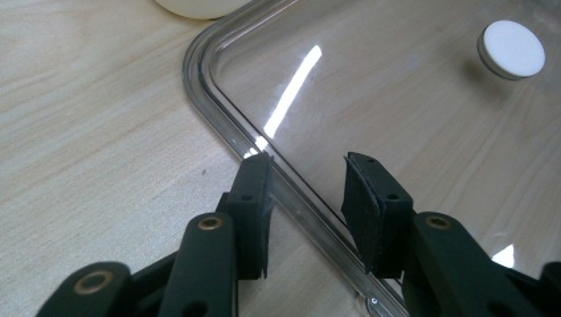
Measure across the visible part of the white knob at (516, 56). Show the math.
Real size ≈ 3.6 cm
Edge pixels: (487, 27), (534, 74)
Apparent size = √((534 − 487)² + (74 − 27)²) = 66 px
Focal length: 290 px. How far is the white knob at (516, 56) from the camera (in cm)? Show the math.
Depth = focal length × real size ÷ apparent size = 290 × 3.6 ÷ 66 = 15.8 cm
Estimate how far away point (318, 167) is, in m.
0.126
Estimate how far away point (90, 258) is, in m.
0.094
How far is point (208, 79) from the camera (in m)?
0.131
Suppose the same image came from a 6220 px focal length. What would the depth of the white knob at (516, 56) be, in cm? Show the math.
Depth = focal length × real size ÷ apparent size = 6220 × 3.6 ÷ 66 = 339.3 cm
